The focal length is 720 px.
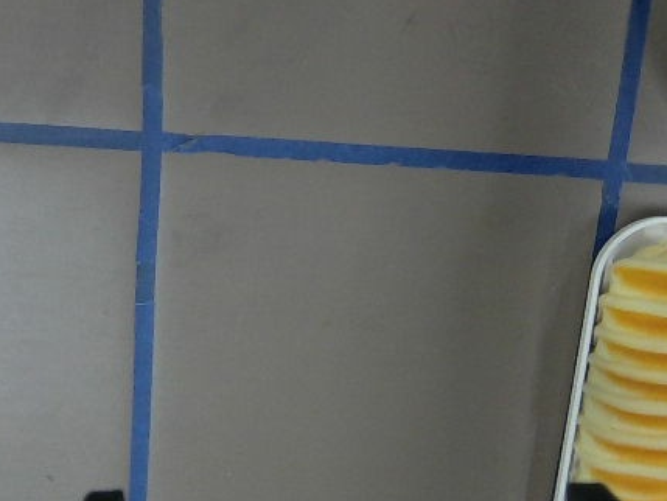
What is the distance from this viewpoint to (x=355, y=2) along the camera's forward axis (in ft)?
1.15

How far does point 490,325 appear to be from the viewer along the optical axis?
0.40 metres

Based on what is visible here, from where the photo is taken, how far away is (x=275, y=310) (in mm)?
382

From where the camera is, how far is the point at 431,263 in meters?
0.38

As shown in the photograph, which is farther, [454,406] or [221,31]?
[454,406]

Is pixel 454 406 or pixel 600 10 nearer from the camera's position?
pixel 600 10

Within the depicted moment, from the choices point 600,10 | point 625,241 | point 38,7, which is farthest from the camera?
point 625,241

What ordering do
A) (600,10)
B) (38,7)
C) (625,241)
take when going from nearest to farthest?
1. (38,7)
2. (600,10)
3. (625,241)

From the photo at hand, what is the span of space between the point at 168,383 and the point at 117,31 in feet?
0.60

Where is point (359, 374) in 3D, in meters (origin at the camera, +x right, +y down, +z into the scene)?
(0.014, 0.067, 0.394)

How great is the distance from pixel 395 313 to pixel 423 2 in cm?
16.0

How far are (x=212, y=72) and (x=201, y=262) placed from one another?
9.7 centimetres

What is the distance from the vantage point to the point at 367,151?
367 mm

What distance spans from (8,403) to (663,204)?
0.36 meters

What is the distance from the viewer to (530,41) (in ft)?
1.19

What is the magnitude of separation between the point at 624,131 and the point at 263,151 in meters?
0.18

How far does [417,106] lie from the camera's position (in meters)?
0.36

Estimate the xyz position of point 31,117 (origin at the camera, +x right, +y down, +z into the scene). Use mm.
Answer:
(-149, -66, 348)

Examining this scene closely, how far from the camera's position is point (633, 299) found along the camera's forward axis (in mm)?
363

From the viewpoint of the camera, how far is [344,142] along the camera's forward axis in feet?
1.20

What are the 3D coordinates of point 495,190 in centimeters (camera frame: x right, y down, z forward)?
(8.4, -3.1, 37.8)

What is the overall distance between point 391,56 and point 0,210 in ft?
0.69

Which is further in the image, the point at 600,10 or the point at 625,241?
the point at 625,241
